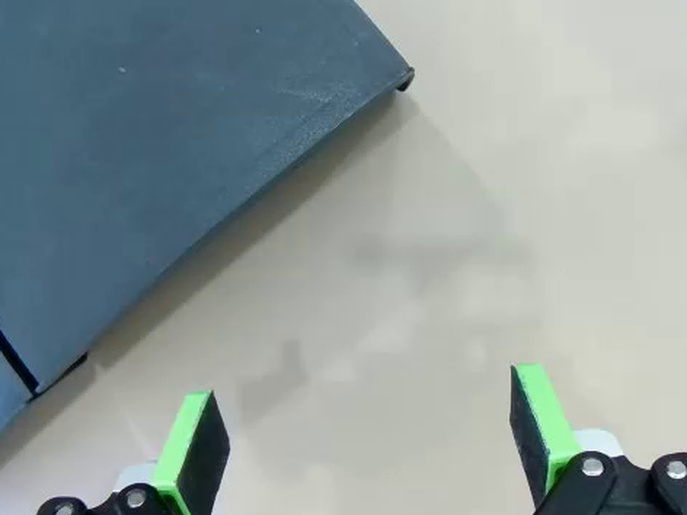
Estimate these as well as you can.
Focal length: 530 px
Q1. What's nearer the camera in this picture, the surface at column 251, row 483 or the surface at column 667, row 301? Tell me briefly.
A1. The surface at column 667, row 301 is the nearer one.

Q2. Is the gap between the camera and the surface at column 564, row 85 smaller than 50 centimeters? Yes or no?
A2. yes

Q3. Depth reading at the surface at column 326, row 511? Tell me briefly.
A3. It's about 24.6 centimeters away.

Q4. From where this photo was taken, how far away is the surface at column 486, row 333? Tell me briefly.
A4. I'd say 23.7 centimeters.

Q5. What's the camera's distance to the surface at column 539, row 205? Tell me briefly.
A5. Around 23.6 centimeters.

Q6. What is the Euclidean distance between the surface at column 326, row 511 and the surface at column 667, row 301? Tell me briefly.
A6. Roughly 19.7 centimeters.

Q7. Please report the distance between the lens and the surface at column 374, row 325. Tell me briefly.
A7. Roughly 24.7 centimeters.

